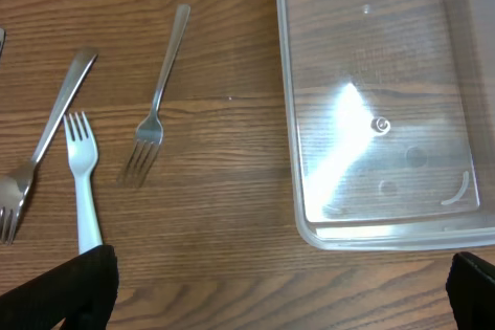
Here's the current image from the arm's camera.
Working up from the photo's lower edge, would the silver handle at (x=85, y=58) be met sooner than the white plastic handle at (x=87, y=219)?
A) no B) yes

A

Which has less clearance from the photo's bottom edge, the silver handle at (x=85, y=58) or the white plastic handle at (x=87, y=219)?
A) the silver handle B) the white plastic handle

B

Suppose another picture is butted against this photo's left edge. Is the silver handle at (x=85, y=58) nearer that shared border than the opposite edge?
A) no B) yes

B

